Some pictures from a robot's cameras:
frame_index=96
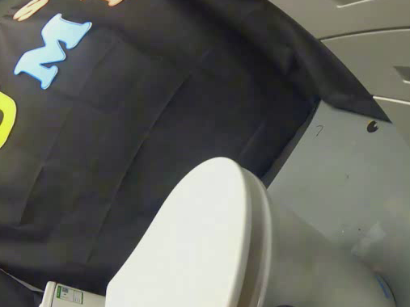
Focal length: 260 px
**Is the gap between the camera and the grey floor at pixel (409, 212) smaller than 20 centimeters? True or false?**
false

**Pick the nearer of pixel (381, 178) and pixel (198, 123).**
pixel (381, 178)

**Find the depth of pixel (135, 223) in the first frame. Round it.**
110 centimeters

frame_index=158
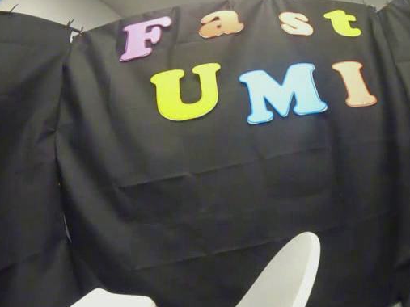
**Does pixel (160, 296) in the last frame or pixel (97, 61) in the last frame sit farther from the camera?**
pixel (97, 61) in the last frame

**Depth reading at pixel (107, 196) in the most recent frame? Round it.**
116 centimeters

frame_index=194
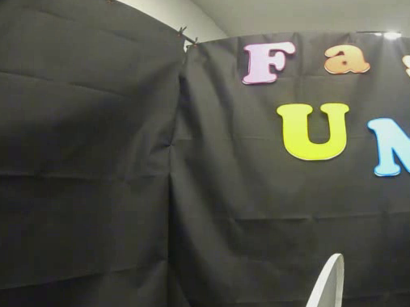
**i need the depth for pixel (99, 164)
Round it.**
93 centimeters

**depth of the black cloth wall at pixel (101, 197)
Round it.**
89 centimeters

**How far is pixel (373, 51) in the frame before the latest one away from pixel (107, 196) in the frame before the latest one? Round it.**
157 centimeters

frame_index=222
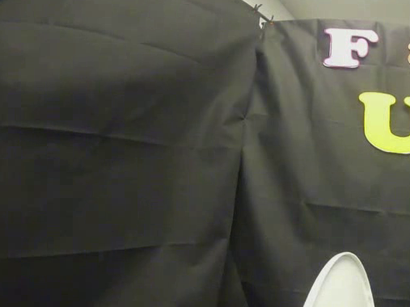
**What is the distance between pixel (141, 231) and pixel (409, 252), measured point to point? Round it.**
97 centimeters

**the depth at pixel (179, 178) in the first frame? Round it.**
110 centimeters

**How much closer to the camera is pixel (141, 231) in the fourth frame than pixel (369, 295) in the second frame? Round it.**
13 centimeters

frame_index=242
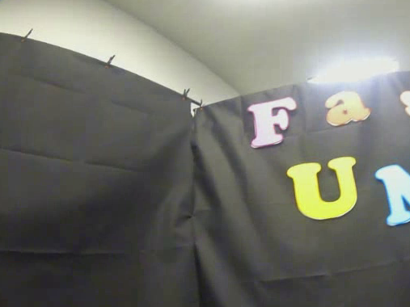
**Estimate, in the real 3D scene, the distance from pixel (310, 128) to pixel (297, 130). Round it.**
8 centimeters

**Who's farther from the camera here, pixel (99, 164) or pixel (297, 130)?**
pixel (297, 130)

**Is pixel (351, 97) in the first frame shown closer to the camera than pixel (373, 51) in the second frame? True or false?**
true

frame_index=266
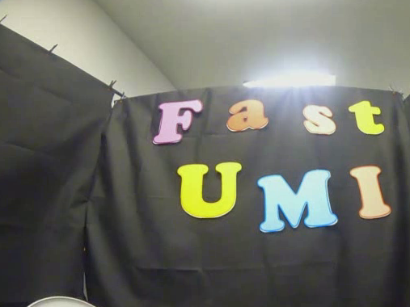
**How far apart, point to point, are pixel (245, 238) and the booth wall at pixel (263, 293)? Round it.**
30 centimeters

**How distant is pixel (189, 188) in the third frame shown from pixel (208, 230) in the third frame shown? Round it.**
23 centimeters

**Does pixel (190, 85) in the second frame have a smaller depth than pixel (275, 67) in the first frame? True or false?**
false

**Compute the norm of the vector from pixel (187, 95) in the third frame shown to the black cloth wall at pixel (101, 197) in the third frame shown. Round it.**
74 centimeters

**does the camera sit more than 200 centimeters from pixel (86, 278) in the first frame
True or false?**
false

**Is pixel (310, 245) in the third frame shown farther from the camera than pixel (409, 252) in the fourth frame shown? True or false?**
true

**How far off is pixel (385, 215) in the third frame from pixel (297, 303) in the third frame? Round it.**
57 centimeters

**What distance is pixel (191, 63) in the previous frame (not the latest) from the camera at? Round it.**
288 centimeters

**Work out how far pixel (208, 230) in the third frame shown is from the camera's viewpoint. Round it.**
108 centimeters

